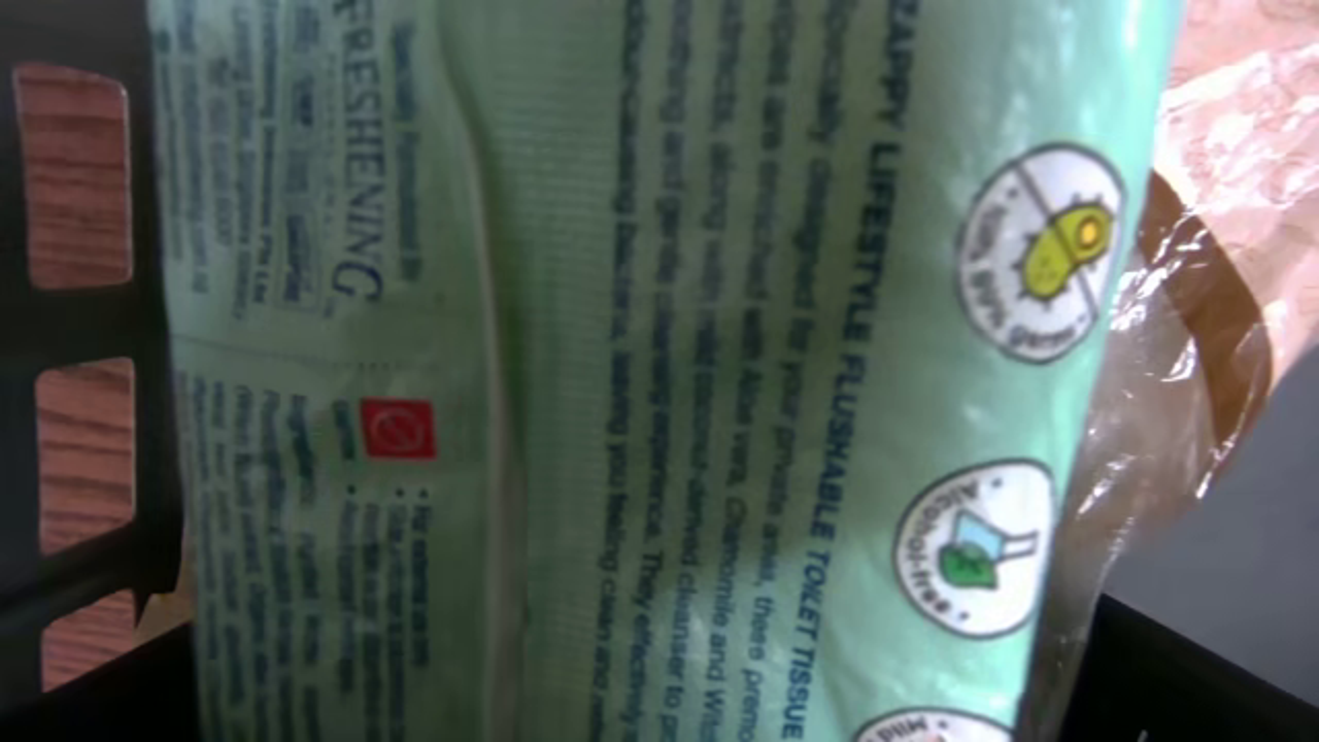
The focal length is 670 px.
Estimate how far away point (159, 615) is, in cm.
10.7
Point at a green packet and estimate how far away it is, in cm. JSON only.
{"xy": [644, 266], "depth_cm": 4.5}
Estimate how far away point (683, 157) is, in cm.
4.3
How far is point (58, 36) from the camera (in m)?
0.079
